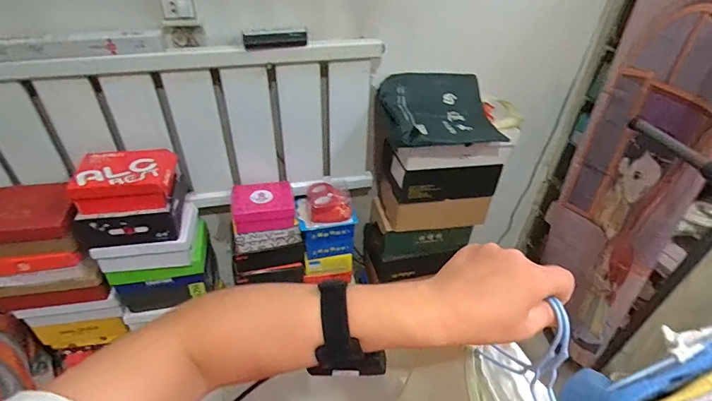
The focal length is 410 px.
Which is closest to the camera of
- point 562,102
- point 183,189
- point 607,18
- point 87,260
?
point 87,260

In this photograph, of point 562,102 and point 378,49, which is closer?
point 378,49

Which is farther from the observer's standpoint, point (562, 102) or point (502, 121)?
point (562, 102)

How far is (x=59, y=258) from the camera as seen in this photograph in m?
1.00

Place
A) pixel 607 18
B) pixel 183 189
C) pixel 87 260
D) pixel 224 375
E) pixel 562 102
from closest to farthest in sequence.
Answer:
pixel 224 375
pixel 87 260
pixel 183 189
pixel 607 18
pixel 562 102

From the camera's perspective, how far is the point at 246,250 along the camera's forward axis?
3.996 ft

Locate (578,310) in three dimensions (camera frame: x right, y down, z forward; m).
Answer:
(0.769, 0.379, 1.404)

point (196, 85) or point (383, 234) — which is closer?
point (196, 85)

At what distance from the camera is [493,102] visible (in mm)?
1260

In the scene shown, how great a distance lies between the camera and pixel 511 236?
71.81 inches

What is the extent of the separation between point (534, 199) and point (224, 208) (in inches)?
49.38

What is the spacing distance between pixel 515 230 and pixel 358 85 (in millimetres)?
1054

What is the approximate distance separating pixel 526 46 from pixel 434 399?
1.24m

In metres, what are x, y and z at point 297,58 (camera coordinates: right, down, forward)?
(-0.159, -0.381, 1.094)

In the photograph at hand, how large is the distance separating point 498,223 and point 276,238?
101.4cm

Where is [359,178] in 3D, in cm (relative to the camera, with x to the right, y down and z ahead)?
(1.3, -7.4, 135.7)

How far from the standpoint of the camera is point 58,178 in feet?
3.32

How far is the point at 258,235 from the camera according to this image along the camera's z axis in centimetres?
120.7

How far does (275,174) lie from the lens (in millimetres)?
1283

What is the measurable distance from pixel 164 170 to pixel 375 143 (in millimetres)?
636

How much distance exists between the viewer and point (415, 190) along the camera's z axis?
4.060ft

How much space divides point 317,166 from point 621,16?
1.06 meters

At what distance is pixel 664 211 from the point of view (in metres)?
1.11
